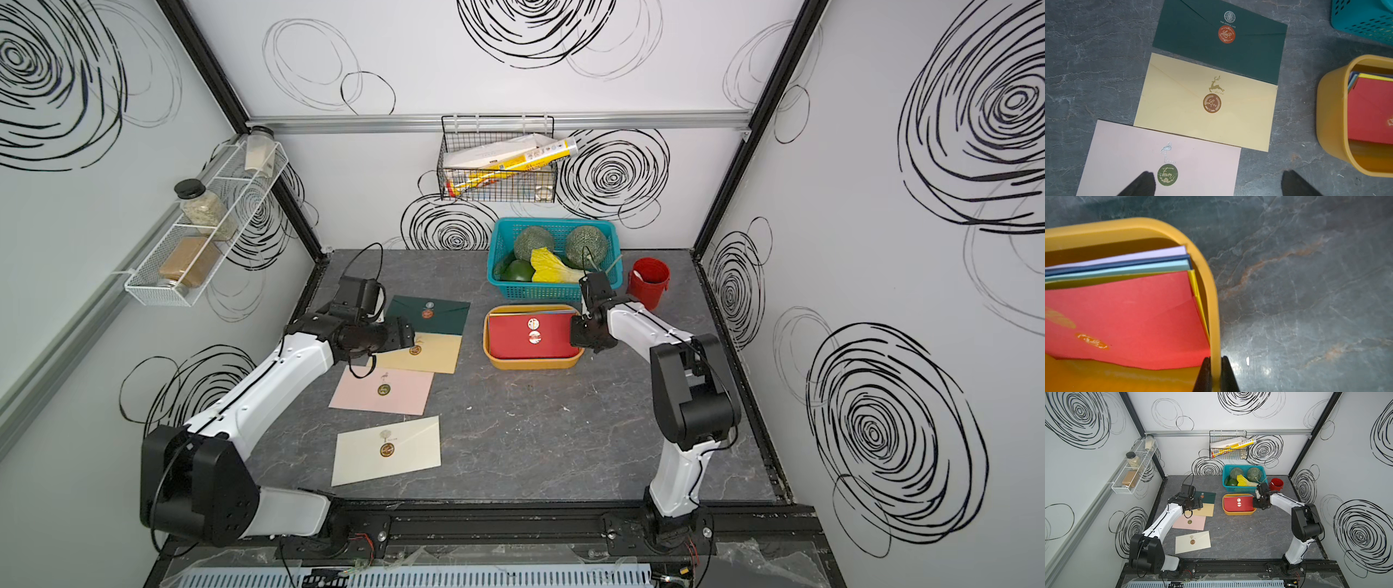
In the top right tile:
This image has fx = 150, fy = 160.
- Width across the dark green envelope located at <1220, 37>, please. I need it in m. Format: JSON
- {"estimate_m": 0.108}
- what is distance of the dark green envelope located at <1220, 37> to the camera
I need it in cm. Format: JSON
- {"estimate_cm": 25.1}
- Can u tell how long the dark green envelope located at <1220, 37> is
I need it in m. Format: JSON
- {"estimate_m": 0.218}
